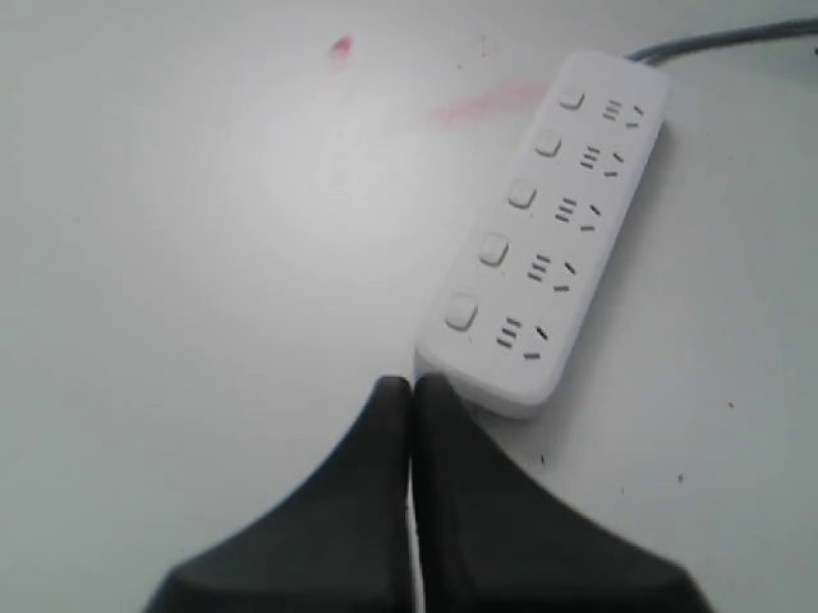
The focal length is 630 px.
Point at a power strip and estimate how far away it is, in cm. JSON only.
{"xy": [501, 326], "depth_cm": 30.9}
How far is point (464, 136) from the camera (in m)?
0.409
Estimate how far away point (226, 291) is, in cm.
35.1
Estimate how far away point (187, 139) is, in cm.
40.7
